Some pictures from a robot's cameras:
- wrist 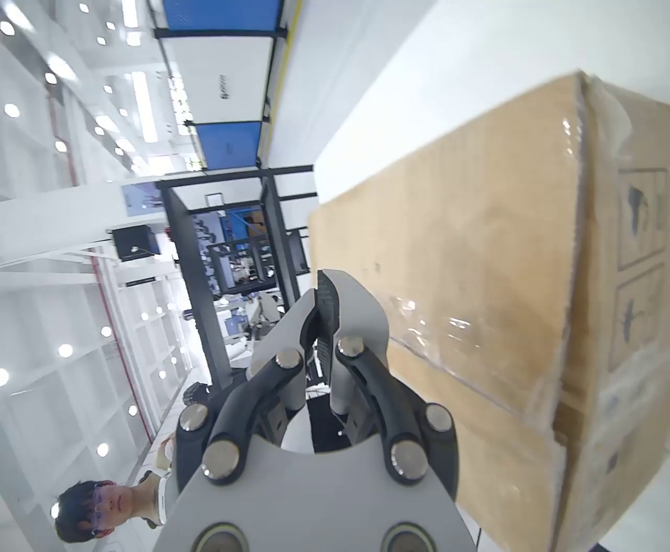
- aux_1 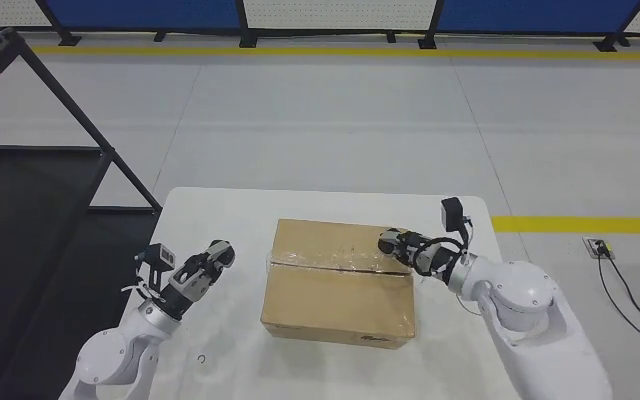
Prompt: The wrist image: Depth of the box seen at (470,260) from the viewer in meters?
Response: around 0.127 m

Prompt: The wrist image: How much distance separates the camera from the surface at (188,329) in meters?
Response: around 5.499 m

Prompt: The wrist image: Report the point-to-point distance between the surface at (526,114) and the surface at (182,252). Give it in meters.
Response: around 0.838 m

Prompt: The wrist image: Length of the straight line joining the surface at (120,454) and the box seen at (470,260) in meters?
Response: around 5.423 m

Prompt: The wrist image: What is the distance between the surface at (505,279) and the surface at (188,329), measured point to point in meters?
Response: around 6.363 m

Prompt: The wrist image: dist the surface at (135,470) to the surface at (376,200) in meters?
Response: around 5.365 m

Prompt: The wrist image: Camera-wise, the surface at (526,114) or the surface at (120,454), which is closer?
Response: the surface at (526,114)

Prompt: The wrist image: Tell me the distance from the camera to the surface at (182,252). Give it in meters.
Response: around 0.751 m

